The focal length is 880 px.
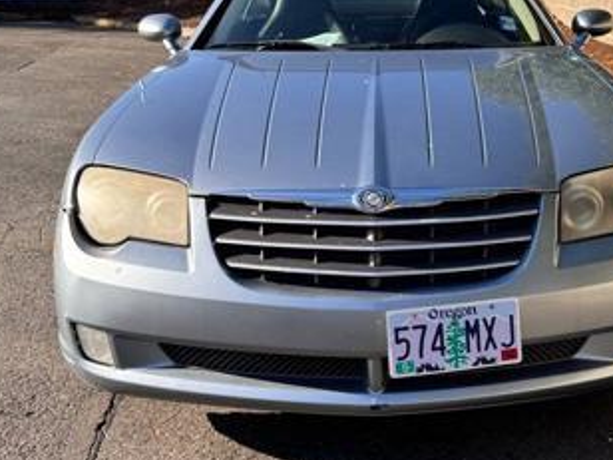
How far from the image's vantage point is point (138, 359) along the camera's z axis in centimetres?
250

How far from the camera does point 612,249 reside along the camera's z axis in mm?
2397

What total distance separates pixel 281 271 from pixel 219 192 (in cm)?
29

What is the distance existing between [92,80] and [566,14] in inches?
259

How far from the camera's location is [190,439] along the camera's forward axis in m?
2.83

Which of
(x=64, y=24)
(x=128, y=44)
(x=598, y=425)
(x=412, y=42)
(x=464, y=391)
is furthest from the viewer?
(x=64, y=24)

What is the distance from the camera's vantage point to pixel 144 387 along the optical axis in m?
2.49

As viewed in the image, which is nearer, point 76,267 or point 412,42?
point 76,267

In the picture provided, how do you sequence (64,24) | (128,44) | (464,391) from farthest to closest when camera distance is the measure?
1. (64,24)
2. (128,44)
3. (464,391)

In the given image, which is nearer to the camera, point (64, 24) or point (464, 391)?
point (464, 391)

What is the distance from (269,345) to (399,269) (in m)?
0.39

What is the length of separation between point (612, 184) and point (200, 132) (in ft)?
4.08

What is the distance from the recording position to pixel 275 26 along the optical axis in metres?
3.92

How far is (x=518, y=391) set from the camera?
234cm

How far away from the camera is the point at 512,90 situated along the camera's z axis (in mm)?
2945

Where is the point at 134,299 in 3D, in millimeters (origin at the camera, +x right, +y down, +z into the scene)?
(-459, 185, 2429)

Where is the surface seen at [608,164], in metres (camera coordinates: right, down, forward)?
(0.88, -0.19, 2.49)

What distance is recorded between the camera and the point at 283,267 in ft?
7.76

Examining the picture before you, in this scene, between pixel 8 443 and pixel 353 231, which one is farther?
pixel 8 443

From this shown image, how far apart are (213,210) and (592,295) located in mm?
1058

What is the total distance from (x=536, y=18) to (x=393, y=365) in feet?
7.43

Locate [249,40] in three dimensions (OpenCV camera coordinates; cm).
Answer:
(-24, -82, 382)

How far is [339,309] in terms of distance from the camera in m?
2.28
